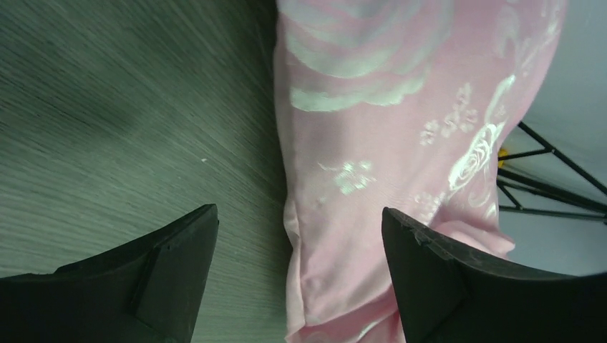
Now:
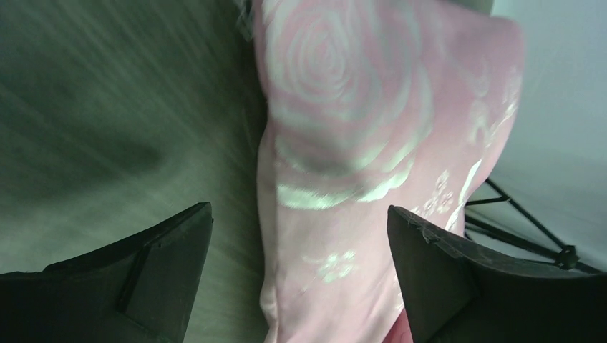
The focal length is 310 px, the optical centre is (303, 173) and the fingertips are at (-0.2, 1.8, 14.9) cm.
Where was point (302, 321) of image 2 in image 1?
[323, 237]
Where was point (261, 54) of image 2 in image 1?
out of view
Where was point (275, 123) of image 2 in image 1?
[282, 14]
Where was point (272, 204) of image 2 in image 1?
[287, 111]
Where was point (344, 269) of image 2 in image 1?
[362, 180]
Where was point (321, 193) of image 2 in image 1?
[333, 94]
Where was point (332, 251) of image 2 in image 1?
[348, 158]
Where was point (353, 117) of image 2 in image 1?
[364, 13]
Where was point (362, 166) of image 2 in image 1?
[375, 67]
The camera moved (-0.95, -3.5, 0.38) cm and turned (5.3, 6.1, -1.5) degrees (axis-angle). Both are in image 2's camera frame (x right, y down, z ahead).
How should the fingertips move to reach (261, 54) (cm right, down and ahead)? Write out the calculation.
In image 1: out of view, so can't triangulate
Estimated depth ≈ 12.6 cm
Right of the camera = (x − centre x) × depth / focal length = (261 − 303) × 12.6 / 310 = -1.7 cm
Down from the camera = (y − centre y) × depth / focal length = (54 − 173) × 12.6 / 310 = -4.8 cm
From the fingertips = (right, down, depth) − fingertips = (-1.7, -4.8, 12.6) − (-0.2, 1.8, 14.9) = (-1.5, -6.6, -2.3) cm
Would the fingertips close on that exact spot? no
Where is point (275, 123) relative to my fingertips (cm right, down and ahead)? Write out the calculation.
In image 1: (282, 14)
Lens distortion: small
Without the rotation = (282, 14) rotated by (-5.3, -6.1, 1.5) degrees = (254, 46)
Shift in y = 46 − 123 = -77 px
Pixels from centre = 46 − 173 = -127 px
Depth = (focal length × move down − pixels from centre × move ahead) / shift = (310 × (-3.5) − (-127) × 0.38) / (-77) = (-1085 − (-48.26)) / (-77) = -1036.74 / (-77) = 13.5 cm
Right of the camera = (x − centre x) × depth / focal length = (275 − 303) × 13.5 / 310 = -1.2 cm
Down from the camera = (y − centre y) × depth / focal length = (123 − 173) × 13.5 / 310 = -2.2 cm
From the fingertips = (right, down, depth) − fingertips = (-1.2, -2.2, 13.5) − (-0.2, 1.8, 14.9) = (-1.0, -4.0, -1.4) cm
Would the fingertips close on that exact spot? no
